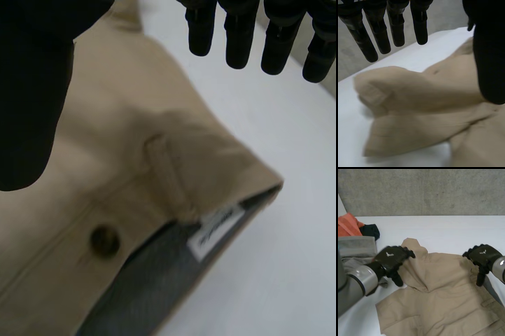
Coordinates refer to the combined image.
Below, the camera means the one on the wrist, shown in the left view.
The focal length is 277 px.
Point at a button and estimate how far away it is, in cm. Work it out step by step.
Location: (105, 240)
Edges: (90, 241), (120, 241)
Span in pixels = 120 − 90 = 30 px
Physical span ≈ 1.8 cm
Distance = focal length × physical span / span in pixels = 277 × 1.8 / 30 = 16.6 cm
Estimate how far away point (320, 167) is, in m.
0.379
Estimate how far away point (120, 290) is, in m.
0.164
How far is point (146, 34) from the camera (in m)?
0.358
